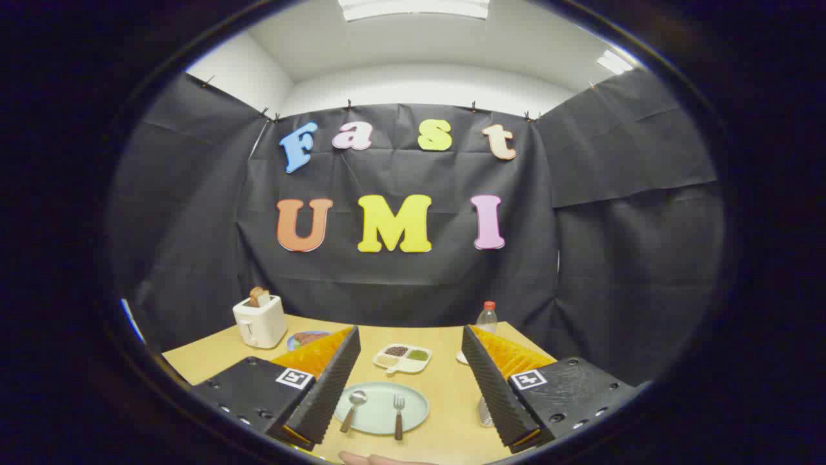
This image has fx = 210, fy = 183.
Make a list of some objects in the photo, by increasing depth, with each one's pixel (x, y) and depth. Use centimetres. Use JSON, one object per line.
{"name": "white divided dish", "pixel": [392, 364], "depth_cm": 49.2}
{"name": "plastic bottle with red cap", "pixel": [487, 321], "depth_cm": 51.2}
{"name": "orange letter", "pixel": [288, 209], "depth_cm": 93.0}
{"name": "blue letter", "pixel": [293, 143], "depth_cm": 95.4}
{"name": "yellow letter", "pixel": [411, 217], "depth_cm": 102.2}
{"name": "yellow letter", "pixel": [435, 135], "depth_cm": 107.3}
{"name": "orange letter", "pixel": [497, 135], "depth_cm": 108.0}

